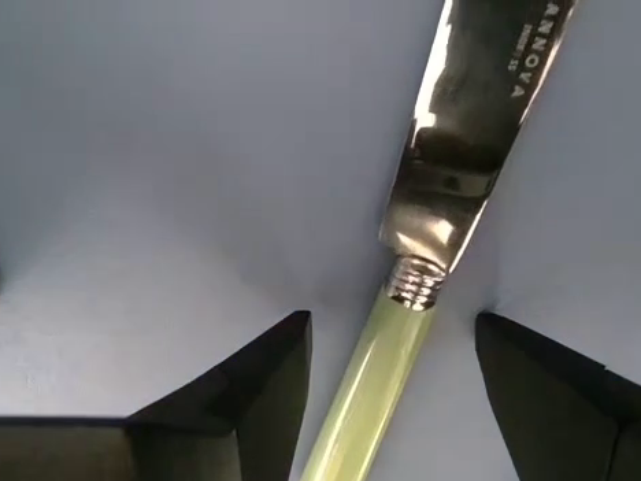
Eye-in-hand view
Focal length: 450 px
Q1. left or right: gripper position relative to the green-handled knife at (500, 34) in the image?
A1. left

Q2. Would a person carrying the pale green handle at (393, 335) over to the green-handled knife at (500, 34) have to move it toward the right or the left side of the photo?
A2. right

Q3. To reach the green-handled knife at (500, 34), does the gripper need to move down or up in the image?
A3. up

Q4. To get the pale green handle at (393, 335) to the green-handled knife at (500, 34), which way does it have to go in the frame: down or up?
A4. up

